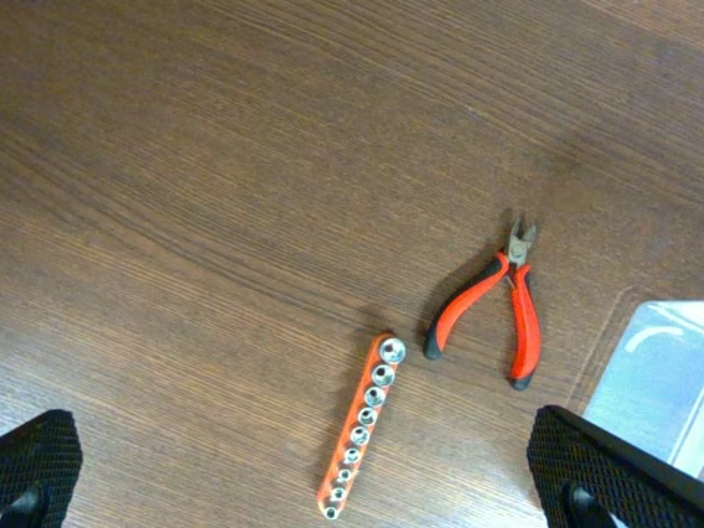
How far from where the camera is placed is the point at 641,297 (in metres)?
0.340

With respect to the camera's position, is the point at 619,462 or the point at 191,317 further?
the point at 191,317

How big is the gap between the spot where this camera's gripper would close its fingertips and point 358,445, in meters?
0.225

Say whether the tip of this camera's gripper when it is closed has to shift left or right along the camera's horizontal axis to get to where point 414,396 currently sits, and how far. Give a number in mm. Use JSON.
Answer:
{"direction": "right", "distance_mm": 50}

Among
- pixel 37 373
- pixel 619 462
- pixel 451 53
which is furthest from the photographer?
pixel 451 53

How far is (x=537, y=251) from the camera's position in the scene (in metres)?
0.333

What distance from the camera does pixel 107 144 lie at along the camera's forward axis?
0.986 feet

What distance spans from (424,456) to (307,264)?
14.9cm

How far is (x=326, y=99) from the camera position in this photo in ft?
1.046

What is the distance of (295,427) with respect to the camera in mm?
309

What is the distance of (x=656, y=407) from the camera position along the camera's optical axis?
1.085ft

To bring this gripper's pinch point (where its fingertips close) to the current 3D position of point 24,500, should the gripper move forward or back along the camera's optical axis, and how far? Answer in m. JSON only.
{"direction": "back", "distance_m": 0.020}

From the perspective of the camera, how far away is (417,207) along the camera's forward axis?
324mm

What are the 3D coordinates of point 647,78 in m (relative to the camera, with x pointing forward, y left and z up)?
(0.346, -0.203, 0.128)

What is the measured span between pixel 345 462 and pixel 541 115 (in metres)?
0.267

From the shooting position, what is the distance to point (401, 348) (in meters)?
0.305

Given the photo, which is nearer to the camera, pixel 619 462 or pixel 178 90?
pixel 619 462

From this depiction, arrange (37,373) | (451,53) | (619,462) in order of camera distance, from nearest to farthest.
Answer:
(619,462) → (37,373) → (451,53)

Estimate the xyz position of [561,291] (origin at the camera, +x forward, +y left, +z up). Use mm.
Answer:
(334, -140, -18)

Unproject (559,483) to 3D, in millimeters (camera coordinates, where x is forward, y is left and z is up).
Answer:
(89, -37, -40)

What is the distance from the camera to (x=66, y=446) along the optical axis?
0.087 m

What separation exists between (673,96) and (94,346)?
16.84 inches

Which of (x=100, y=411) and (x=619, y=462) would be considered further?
(x=100, y=411)

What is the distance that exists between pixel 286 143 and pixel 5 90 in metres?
0.190

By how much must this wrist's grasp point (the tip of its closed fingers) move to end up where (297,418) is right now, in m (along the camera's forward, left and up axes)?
(0.215, 0.027, -0.067)

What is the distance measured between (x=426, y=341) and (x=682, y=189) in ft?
0.679

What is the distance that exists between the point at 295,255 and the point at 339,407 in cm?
10.3
